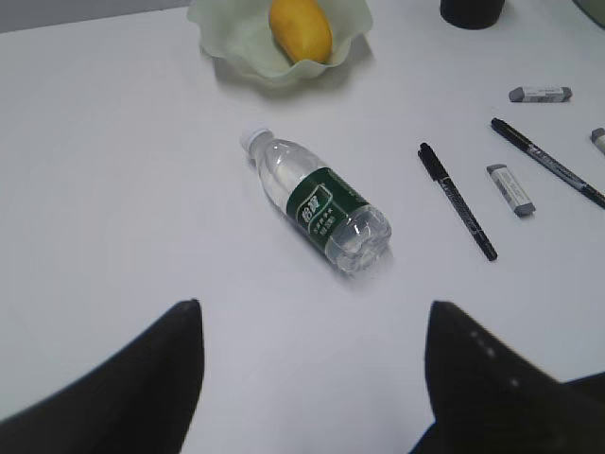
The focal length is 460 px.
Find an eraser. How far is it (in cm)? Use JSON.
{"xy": [522, 94], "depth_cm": 51.8}
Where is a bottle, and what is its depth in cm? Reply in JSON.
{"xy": [350, 231], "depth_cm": 37.6}
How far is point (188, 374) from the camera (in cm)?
10.7
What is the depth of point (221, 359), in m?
0.36
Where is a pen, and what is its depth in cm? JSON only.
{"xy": [438, 172], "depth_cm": 46.2}
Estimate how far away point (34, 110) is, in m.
0.53
